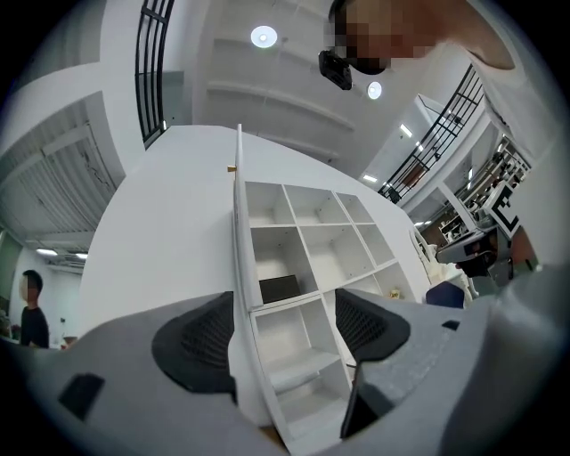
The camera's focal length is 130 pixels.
Between the point at (366, 142) and the point at (346, 235), the more distant from the lens is the point at (366, 142).
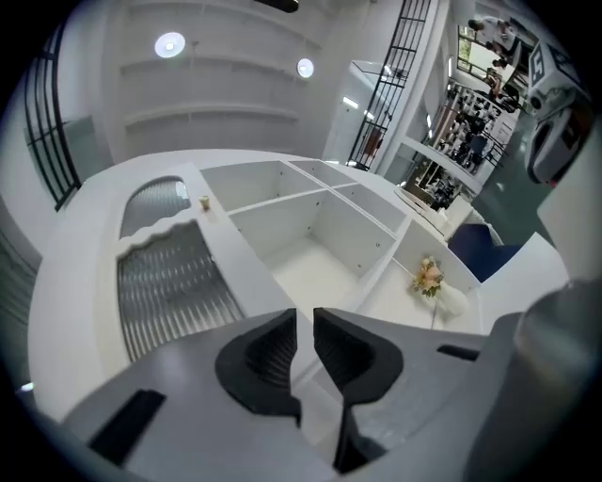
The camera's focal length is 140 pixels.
Between the point at (179, 265) and the point at (398, 176), the more distant from the lens is the point at (398, 176).
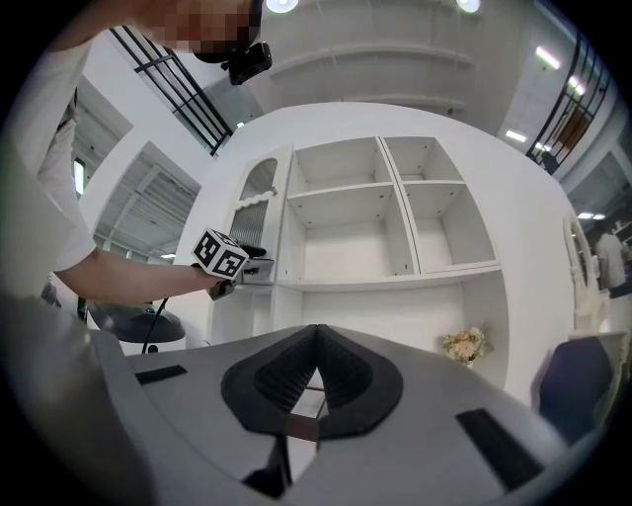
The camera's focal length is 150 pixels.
Between the point at (213, 131) and the point at (394, 264), the more distant from the lens is the point at (213, 131).
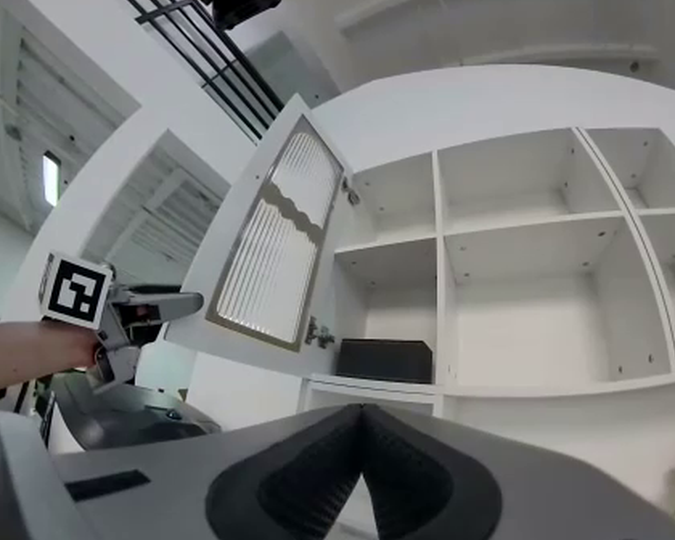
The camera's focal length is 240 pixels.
Between the point at (166, 161) and the point at (407, 159), the more distant from the lens is the point at (166, 161).
